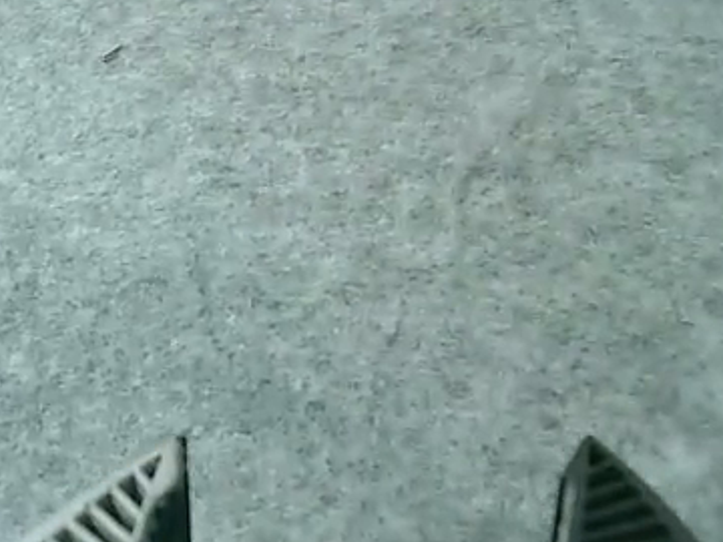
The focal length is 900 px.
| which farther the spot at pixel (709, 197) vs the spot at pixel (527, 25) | the spot at pixel (527, 25) |
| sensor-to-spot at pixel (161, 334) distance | 23 cm |
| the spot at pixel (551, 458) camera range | 19 cm |
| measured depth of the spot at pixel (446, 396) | 20 cm |
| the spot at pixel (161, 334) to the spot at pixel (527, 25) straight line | 14 cm |
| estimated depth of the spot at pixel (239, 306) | 23 cm |
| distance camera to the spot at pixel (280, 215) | 24 cm |
